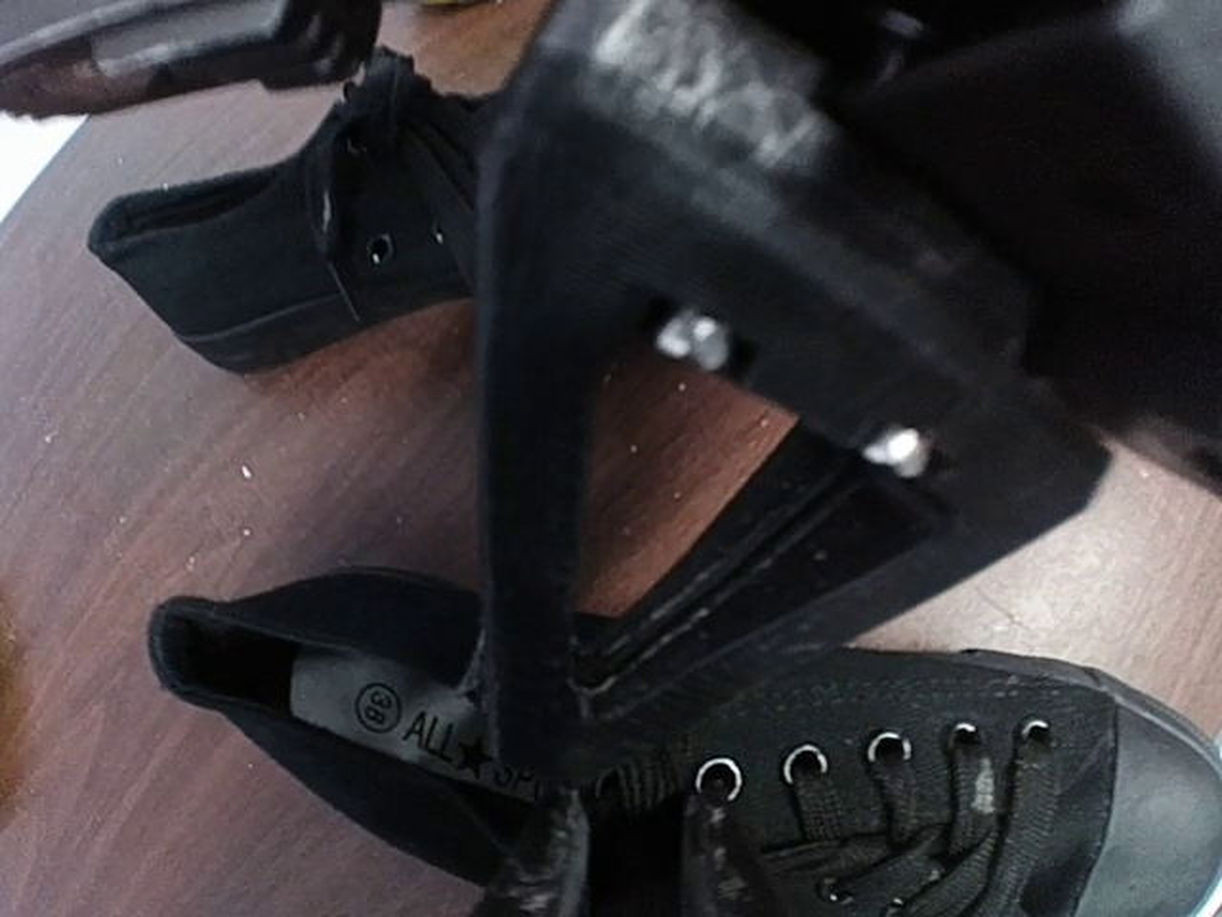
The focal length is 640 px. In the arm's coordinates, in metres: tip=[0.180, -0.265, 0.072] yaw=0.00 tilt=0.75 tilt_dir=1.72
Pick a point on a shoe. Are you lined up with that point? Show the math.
Shoe: pixel (264, 266)
Spot straight below the gripper: (634, 810)
Offset right in the picture ~ -0.111 m
Offset up in the picture ~ 0.129 m
Picture right, in the arm's axes = (cos(yaw), sin(yaw)) = (cos(0.00), sin(0.00)) = (1.000, 0.000)
Picture up, in the arm's axes = (-sin(yaw), cos(yaw)) = (0.000, 1.000)
Move = offset right * picture right + offset up * picture up = -0.111 * (1.000, 0.000) + 0.129 * (0.000, 1.000) = (-0.111, 0.129) m
Target = tip + move = (0.180, -0.265) + (-0.111, 0.129) = (0.069, -0.136) m
Distance to move = sqrt((-0.111)**2 + 0.129**2) = 0.170 m
Lined up (within 0.02 m)? 0.170 >= 0.02, so no
